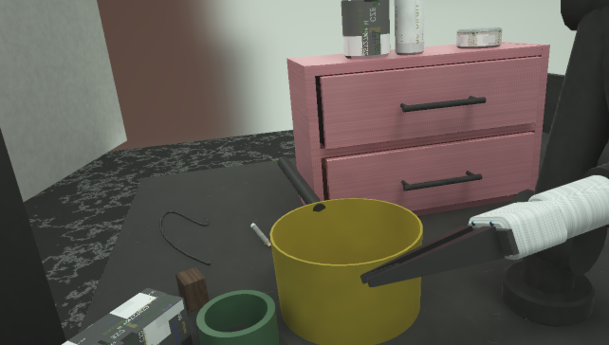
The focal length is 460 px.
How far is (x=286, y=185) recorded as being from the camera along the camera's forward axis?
3.652ft

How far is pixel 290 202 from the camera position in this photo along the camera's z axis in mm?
1007

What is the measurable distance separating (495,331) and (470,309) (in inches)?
1.96

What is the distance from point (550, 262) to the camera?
0.535 m

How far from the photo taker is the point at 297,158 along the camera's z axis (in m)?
0.984

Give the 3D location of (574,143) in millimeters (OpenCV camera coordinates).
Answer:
(313, -34, 516)

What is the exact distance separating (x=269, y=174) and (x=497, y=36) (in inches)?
24.83

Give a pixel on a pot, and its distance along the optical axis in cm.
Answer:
(339,289), 52.1 cm

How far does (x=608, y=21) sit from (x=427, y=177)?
41.4 centimetres

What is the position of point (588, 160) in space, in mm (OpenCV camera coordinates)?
(329, -14, 513)

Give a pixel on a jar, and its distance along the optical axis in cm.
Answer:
[365,22], 78.4 cm

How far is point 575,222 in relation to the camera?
41.2 centimetres

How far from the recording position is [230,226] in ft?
3.005

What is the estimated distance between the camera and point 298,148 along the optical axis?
3.115 ft

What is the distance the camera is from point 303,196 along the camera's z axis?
0.723 meters
